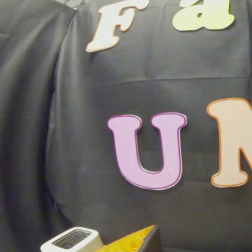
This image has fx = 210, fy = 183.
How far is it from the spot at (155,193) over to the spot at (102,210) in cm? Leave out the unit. 26.5
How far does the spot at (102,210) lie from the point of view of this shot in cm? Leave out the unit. 80.7
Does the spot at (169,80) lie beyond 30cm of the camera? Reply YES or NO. YES
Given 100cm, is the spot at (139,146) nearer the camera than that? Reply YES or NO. YES
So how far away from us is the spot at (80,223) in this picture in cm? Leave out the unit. 87.5
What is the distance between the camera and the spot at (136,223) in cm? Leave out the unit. 73.2
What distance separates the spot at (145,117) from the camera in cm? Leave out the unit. 71.9
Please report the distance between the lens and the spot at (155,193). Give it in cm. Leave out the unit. 69.2
